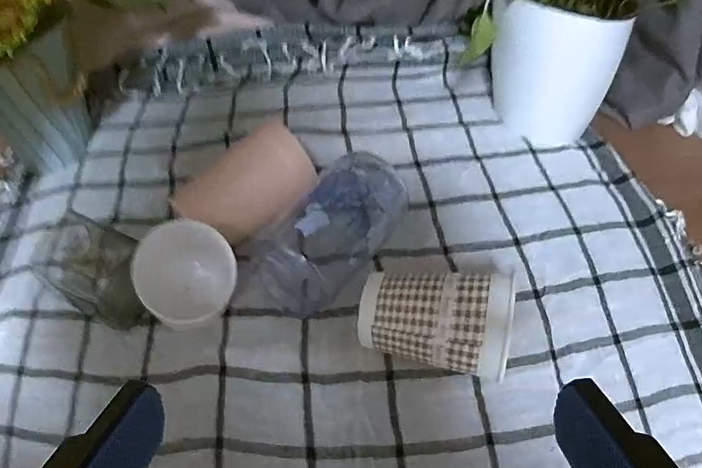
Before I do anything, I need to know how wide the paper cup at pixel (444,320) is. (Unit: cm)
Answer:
around 5.5 cm
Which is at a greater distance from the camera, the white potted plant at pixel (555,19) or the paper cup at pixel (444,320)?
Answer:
the white potted plant
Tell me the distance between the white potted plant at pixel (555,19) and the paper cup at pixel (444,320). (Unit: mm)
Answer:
around 266 mm
